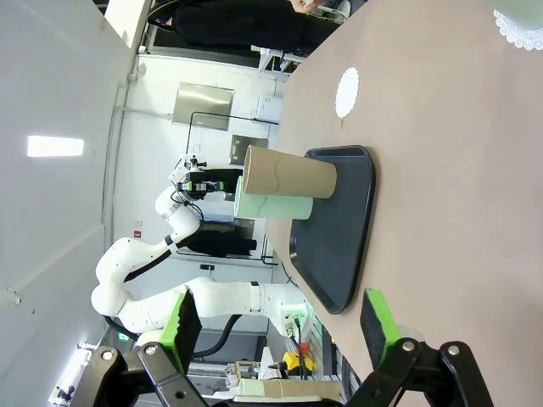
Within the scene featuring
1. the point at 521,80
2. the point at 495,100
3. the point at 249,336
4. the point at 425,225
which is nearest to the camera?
the point at 521,80

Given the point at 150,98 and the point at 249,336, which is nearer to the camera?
the point at 150,98

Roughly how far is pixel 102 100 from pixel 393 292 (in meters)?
3.791

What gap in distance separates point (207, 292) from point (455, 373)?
0.875m

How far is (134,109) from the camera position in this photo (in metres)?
3.840

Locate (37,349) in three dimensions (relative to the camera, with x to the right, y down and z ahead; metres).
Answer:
(-2.169, 1.260, 1.994)

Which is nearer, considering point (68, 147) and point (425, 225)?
point (425, 225)

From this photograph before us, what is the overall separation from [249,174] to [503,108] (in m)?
0.374

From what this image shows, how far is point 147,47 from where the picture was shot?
3.803 meters

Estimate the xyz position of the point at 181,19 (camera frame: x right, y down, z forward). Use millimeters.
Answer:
(-698, -1417, 1895)

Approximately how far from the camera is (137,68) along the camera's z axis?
3.753 metres

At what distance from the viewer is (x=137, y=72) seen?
3.758 m

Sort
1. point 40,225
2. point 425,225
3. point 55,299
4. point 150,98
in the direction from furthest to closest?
1. point 150,98
2. point 55,299
3. point 40,225
4. point 425,225

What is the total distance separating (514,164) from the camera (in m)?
0.185

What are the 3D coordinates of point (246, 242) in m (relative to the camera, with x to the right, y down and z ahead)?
(-0.403, 0.420, 4.216)

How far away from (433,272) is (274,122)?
409.5 cm

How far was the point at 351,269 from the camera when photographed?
0.437m

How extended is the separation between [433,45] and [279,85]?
4238mm

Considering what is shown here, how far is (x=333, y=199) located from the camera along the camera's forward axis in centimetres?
53.7

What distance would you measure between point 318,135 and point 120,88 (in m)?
3.911

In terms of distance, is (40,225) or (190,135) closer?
(40,225)

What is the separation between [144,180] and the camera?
13.074 feet

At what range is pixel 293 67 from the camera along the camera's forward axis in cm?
333.6
